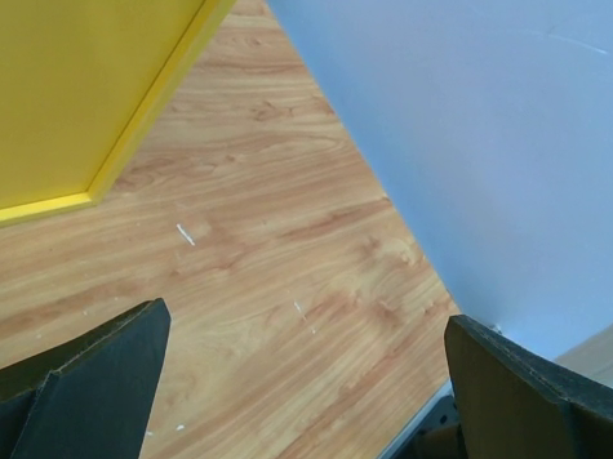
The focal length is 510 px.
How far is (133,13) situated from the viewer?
0.922 feet

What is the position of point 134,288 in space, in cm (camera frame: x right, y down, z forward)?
(-15.0, 5.2, 43.8)

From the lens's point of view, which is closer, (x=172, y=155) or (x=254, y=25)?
(x=172, y=155)

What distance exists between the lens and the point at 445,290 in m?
0.760

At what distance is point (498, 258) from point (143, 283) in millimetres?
547

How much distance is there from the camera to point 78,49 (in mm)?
280

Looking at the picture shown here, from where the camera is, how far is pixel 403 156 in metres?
0.829

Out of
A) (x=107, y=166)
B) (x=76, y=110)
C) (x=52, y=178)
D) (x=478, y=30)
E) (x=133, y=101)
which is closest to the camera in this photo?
(x=76, y=110)

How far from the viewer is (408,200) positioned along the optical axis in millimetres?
841

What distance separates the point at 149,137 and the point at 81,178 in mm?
136

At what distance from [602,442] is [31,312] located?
15.58 inches

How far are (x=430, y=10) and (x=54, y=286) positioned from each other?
63.9 cm

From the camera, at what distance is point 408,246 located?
2.466ft

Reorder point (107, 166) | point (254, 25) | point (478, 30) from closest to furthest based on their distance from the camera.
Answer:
point (107, 166) → point (478, 30) → point (254, 25)

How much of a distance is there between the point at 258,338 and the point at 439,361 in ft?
0.939

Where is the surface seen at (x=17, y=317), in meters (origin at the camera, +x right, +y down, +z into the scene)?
(-0.213, 0.065, 0.366)

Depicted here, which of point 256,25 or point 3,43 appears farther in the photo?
point 256,25

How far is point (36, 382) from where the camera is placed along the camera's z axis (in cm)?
8.4

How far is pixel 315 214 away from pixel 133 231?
251mm

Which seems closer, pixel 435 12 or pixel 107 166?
pixel 107 166

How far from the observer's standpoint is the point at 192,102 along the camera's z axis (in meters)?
0.609

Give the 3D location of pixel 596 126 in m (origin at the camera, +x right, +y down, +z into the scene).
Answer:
(0.378, -0.133, 0.657)

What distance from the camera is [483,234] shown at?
77.9cm
